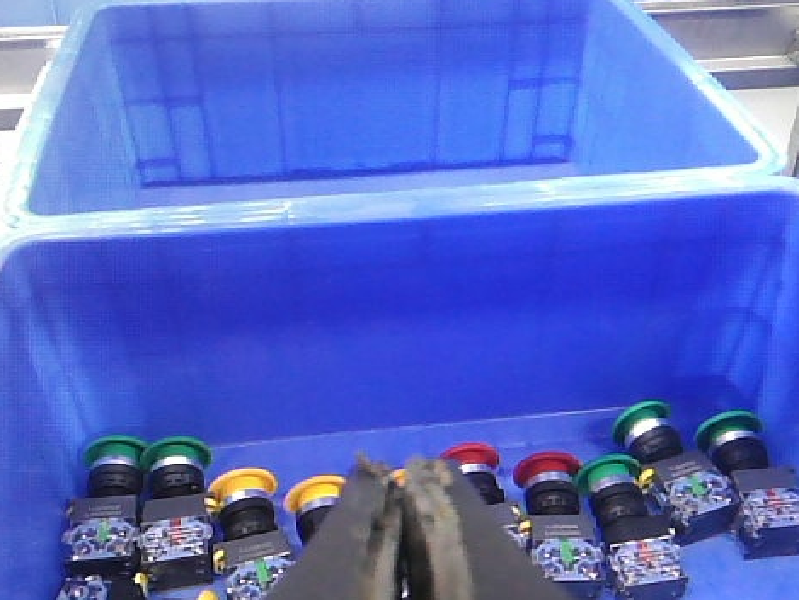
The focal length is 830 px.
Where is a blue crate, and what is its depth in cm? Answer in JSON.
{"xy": [305, 340], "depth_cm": 46.3}
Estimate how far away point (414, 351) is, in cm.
48.1
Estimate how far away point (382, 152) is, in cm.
75.8
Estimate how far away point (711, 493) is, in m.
0.454
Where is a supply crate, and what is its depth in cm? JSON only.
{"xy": [181, 108], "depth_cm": 70.8}
